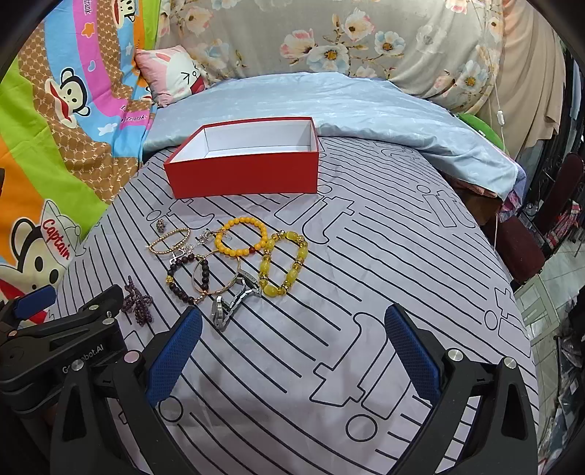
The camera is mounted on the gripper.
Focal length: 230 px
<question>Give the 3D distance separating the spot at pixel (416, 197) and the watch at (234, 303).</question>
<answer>Around 30.5 centimetres.</answer>
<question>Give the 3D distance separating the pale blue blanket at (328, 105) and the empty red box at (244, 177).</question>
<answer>Around 45.4 centimetres.</answer>
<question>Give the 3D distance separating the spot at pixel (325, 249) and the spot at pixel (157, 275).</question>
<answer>Around 20.2 centimetres.</answer>
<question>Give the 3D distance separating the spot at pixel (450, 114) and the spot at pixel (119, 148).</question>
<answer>Around 138.6 centimetres.</answer>
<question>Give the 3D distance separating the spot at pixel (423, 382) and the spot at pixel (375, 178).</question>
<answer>Around 34.5 centimetres.</answer>
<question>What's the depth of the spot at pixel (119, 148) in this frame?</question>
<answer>Around 42.6 centimetres.</answer>
